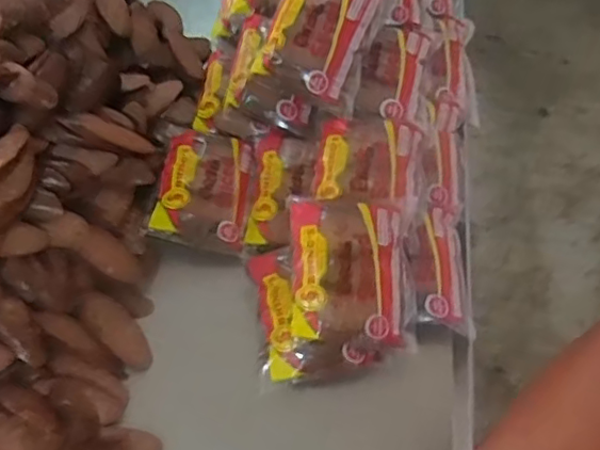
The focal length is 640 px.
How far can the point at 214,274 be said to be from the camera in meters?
0.69

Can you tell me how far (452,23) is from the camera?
2.573 feet

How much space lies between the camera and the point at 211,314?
67.6 cm

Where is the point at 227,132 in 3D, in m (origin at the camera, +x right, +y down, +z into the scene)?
(-0.080, -0.101, 0.706)

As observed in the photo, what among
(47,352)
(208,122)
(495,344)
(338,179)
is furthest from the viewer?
(495,344)

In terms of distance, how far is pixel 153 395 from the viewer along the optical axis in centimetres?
62.5

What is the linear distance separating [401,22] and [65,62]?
1.219 feet

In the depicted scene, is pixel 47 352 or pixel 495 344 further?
pixel 495 344

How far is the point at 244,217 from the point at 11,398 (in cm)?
28.4

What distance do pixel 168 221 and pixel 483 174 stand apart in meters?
1.27

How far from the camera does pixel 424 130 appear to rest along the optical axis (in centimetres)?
68.2

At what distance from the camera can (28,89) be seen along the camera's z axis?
0.59 metres

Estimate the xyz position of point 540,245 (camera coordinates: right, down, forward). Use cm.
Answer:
(56.6, 5.0, 157.6)

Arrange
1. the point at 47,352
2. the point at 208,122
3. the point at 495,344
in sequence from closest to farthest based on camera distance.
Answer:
the point at 47,352 < the point at 208,122 < the point at 495,344

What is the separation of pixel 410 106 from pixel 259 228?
0.21 metres

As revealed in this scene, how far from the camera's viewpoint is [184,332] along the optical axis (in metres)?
0.66

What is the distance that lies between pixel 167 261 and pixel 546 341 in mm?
1051

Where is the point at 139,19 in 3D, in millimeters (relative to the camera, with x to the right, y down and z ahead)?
(-196, -250, 777)

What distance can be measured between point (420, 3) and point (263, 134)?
243 millimetres

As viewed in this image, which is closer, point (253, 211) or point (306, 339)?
point (306, 339)

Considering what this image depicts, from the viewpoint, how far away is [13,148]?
0.56 metres

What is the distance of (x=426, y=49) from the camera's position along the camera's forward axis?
0.72 metres

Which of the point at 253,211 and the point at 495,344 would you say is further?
the point at 495,344
